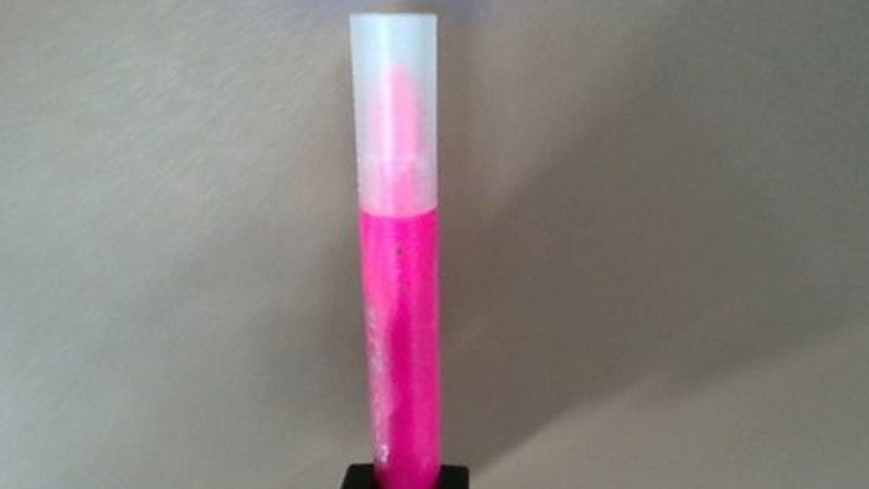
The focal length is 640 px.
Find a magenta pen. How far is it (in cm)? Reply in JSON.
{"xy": [391, 44], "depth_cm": 11.4}
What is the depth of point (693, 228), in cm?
15.5
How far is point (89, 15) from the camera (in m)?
0.133
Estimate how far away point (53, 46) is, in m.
0.135
